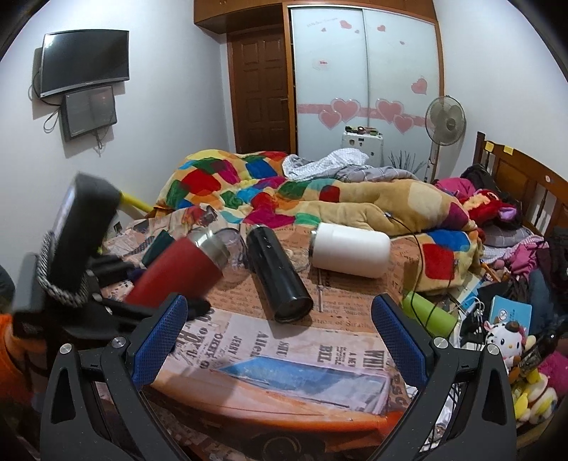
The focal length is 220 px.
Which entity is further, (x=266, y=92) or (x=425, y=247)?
(x=266, y=92)

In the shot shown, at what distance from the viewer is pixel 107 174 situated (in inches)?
44.39

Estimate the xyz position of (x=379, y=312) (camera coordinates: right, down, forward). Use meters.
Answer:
(0.055, 0.042, 0.104)

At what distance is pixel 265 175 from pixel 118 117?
119.6cm

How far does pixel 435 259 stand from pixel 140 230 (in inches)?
42.13

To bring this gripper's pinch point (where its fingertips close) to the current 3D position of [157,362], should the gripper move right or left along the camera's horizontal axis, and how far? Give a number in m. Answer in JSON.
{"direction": "left", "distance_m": 0.055}

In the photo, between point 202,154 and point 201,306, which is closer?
point 201,306

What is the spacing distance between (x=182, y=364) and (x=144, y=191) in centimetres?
164.8

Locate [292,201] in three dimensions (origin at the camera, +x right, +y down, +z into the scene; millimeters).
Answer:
(61, -132, 862)

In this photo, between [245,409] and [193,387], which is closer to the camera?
[245,409]

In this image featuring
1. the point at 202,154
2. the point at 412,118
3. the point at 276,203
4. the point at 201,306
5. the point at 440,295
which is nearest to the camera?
the point at 201,306

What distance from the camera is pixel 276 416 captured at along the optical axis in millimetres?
207

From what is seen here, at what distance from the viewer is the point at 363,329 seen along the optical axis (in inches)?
11.80

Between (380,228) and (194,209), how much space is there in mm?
627

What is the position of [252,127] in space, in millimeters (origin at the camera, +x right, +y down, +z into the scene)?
(-331, -1458, 2727)

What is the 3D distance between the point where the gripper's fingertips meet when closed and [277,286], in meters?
0.195

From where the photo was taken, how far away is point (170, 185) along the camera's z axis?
0.916m

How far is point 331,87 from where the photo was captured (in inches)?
68.20

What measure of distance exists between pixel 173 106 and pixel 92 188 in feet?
7.155

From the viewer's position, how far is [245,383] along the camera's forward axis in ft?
0.815

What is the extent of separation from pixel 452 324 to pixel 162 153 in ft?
7.065

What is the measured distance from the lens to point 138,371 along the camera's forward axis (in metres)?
0.060

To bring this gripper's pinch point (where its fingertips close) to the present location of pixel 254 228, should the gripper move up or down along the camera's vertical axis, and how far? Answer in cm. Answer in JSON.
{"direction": "up", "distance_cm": 4.9}

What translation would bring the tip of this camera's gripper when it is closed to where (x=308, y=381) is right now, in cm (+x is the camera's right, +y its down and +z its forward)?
(4.1, 16.0, 11.6)

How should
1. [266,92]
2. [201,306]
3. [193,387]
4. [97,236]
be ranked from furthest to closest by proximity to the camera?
[266,92] > [193,387] > [201,306] > [97,236]

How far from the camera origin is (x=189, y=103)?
6.145 feet

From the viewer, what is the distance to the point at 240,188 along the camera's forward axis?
993 mm
